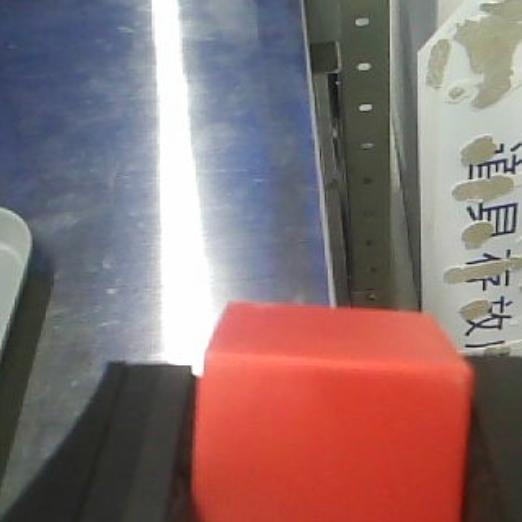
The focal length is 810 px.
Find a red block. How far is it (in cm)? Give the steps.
Position in the image: (333, 413)
Endpoints: (195, 455), (462, 469)
Size in the image = sqrt((462 - 195)**2 + (469 - 455)**2) = 267 px
Actual size ~ 3.1 cm
Depth = focal length * actual size / size in the image = 810 * 3.1 / 267 = 9.4 cm
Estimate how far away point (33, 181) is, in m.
0.403
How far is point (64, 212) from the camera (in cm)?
38.4
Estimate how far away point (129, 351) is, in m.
0.322
